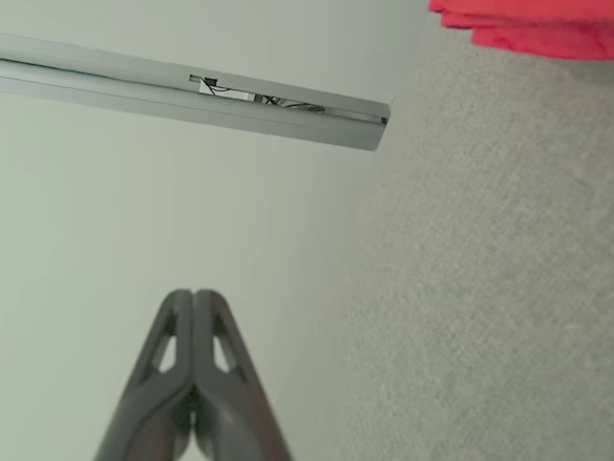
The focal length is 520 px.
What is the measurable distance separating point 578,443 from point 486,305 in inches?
2.75

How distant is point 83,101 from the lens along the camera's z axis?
2.090 feet

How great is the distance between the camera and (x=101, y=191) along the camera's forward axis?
0.704 m

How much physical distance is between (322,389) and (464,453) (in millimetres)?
189

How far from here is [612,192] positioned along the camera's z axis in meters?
0.192

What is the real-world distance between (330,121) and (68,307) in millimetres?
500

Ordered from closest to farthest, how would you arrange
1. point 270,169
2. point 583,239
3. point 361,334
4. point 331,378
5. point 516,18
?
point 516,18 → point 583,239 → point 361,334 → point 331,378 → point 270,169

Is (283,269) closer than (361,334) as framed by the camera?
No

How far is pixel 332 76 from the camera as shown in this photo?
689mm

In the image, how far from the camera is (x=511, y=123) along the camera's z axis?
251 millimetres

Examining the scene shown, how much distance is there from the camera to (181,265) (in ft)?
2.572

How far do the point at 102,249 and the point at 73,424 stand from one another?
0.428 m

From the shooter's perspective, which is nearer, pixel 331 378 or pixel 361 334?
pixel 361 334

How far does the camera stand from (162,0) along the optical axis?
1.988ft

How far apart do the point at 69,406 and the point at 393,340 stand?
32.35 inches

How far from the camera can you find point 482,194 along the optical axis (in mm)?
261

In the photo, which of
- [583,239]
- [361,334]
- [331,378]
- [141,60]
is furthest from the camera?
[141,60]

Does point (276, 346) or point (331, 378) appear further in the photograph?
point (276, 346)

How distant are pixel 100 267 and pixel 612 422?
720 millimetres

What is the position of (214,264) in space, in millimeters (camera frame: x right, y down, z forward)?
(-144, 53, 794)

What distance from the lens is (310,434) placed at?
416 millimetres

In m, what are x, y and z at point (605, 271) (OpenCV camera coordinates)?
(0.096, 0.014, 0.188)

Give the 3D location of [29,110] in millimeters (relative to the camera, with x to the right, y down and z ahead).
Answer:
(-359, -159, 632)
